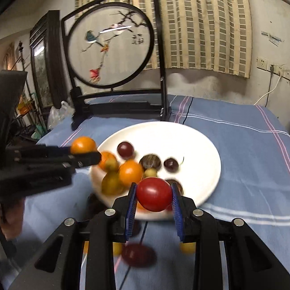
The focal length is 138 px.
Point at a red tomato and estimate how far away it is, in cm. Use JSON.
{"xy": [154, 194], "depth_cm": 10.0}
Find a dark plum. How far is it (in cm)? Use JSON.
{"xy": [138, 254], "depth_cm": 13.0}
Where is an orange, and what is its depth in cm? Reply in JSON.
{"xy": [83, 145], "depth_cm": 15.6}
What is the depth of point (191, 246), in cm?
14.4
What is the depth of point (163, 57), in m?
0.30
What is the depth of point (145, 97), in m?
0.58
